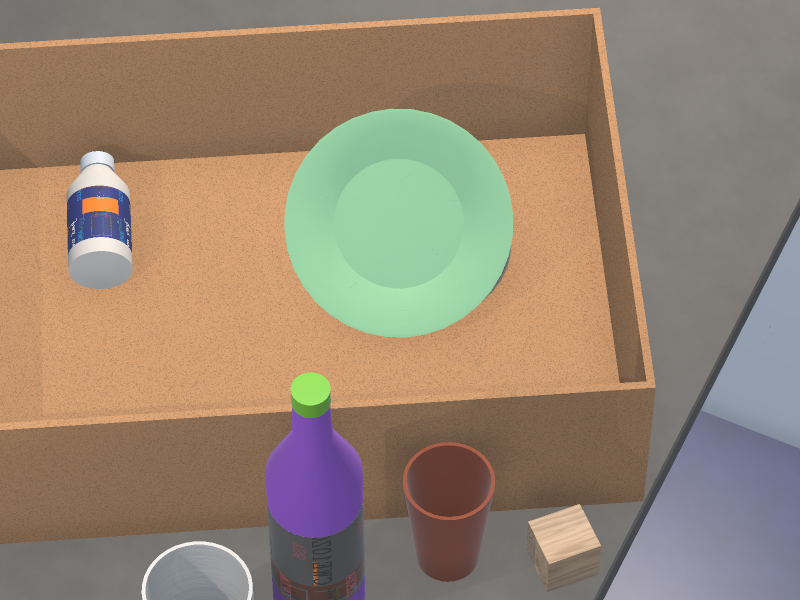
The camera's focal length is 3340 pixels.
The estimated depth of the bottle at 315,503 from the camera is 8.5 ft.
Given the cup at 448,507 and pixel 783,386, the farther one from the lens is pixel 783,386.
From the viewpoint of this photo, pixel 93,329 is 9.5 ft away.
The distance from the camera to the block at 563,547 is 9.0 ft.
The camera sees pixel 604,109 at a depth of 9.4 ft.
Seen from the camera, pixel 683,468 lies at a depth of 12.8 ft.
The estimated depth of the plate at 398,223 from the camera is 9.5 ft.
